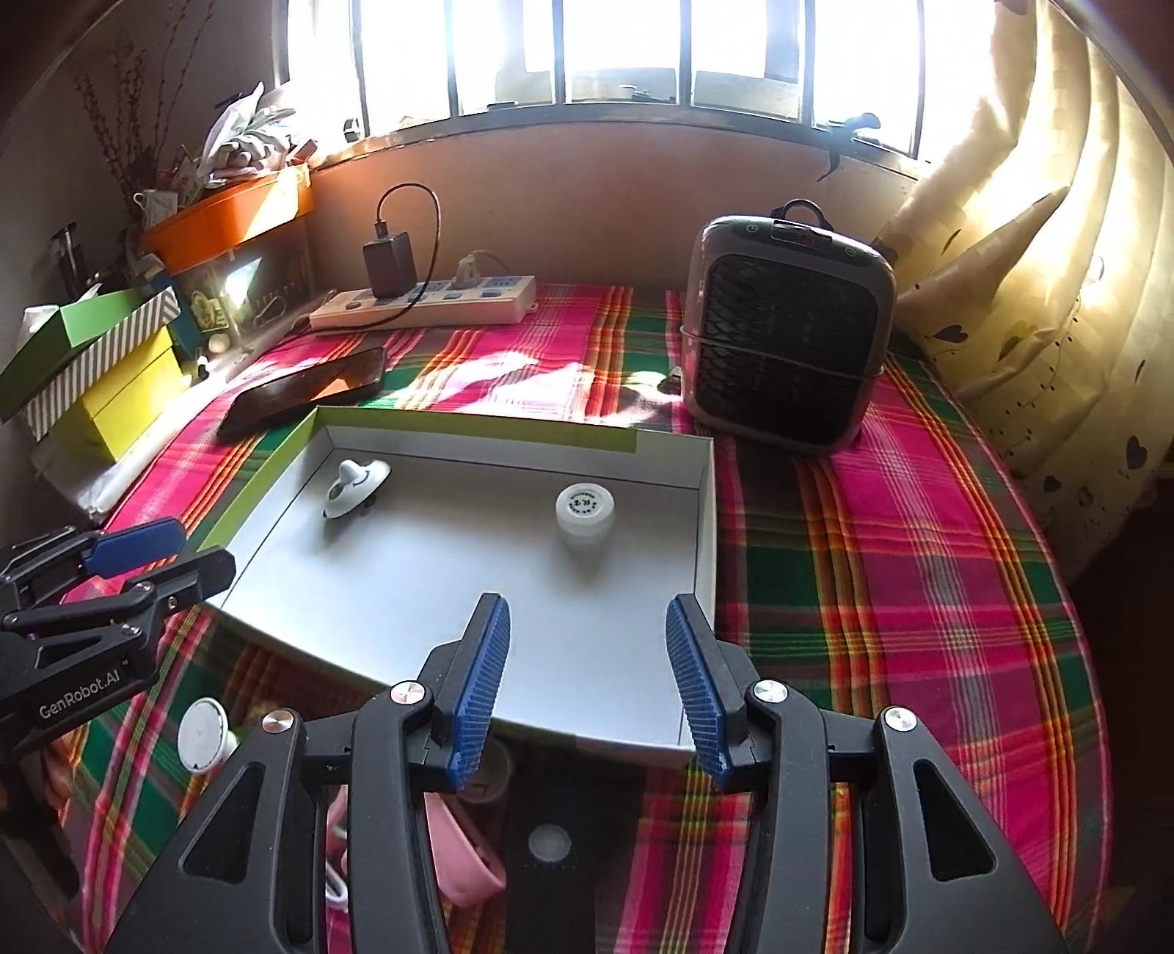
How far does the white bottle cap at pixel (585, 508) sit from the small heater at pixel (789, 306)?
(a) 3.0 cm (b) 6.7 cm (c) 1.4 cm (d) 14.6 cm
(d)
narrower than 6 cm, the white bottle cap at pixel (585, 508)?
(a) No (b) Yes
(b)
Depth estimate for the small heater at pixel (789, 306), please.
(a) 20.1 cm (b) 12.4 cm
(a)
